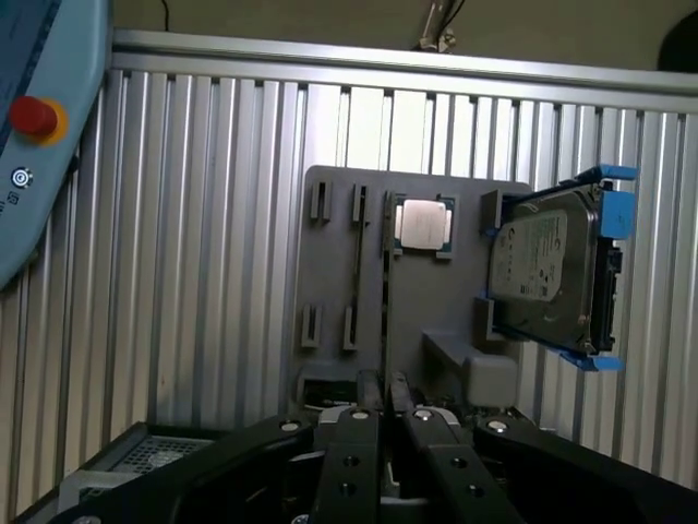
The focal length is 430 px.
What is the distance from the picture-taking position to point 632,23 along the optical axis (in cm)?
127.2

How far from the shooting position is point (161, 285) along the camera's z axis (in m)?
0.39

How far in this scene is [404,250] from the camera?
15.30 inches

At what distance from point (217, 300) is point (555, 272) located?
0.915ft

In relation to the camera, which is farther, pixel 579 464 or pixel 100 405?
pixel 100 405

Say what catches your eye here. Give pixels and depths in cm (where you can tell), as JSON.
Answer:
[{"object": "square silver processor chip", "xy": [423, 227], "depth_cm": 37.5}, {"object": "red button", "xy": [33, 115], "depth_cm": 32.9}, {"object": "holder", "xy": [327, 273], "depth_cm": 38.7}, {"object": "ram", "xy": [384, 317]}]

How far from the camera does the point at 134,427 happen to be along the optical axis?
36.6cm

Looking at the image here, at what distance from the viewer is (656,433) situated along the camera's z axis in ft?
1.33

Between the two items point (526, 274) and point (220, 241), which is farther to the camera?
point (220, 241)

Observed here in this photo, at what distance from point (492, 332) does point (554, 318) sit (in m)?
0.09

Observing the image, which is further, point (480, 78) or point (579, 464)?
point (480, 78)

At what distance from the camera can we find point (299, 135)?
39.6cm

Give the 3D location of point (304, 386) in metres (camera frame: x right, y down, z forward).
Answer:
(-0.035, 0.098, 0.349)

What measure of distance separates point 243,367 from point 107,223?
0.591 feet

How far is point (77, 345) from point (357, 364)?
254mm

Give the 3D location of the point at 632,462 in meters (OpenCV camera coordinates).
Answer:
(0.269, 0.185, 0.403)

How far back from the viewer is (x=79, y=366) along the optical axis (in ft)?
1.27

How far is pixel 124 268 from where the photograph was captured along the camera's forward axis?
1.271 ft
